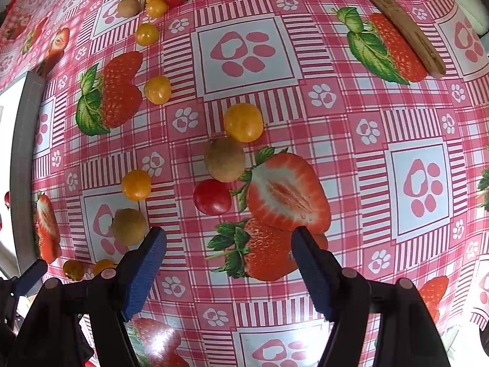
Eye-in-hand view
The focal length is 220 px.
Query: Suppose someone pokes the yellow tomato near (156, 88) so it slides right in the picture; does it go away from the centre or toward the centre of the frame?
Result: Toward the centre.
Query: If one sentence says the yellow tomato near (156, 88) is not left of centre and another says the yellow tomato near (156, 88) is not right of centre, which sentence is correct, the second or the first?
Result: The second.
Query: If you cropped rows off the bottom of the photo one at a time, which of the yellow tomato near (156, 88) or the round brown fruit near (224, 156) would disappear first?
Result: The round brown fruit.
